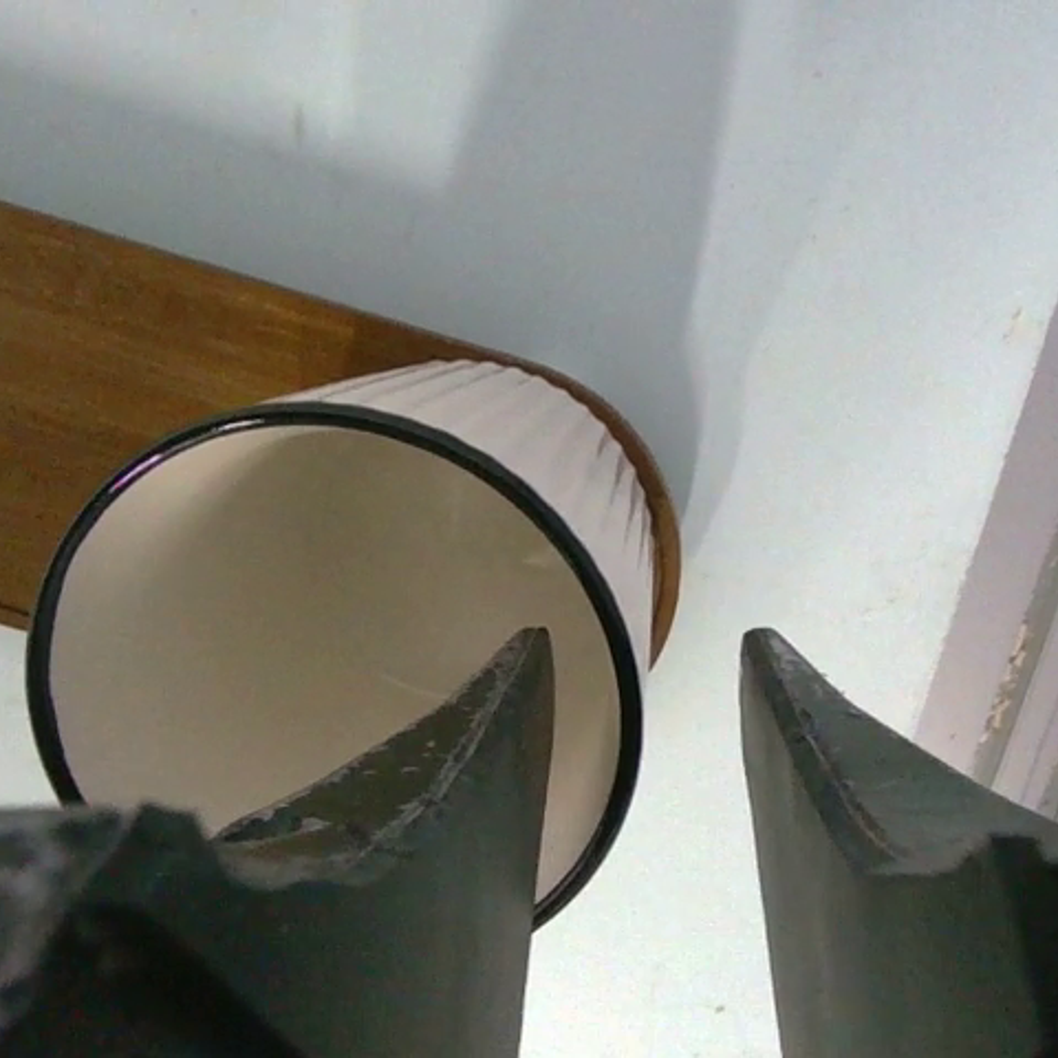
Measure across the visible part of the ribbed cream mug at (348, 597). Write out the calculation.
Real span ≈ 8.2 cm
Edges: (70, 527), (645, 673)
Span in pixels = √((645 − 70)² + (673 − 527)²) = 593 px
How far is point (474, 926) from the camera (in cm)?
8.2
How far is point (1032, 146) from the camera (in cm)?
22.7
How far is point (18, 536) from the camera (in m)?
0.23
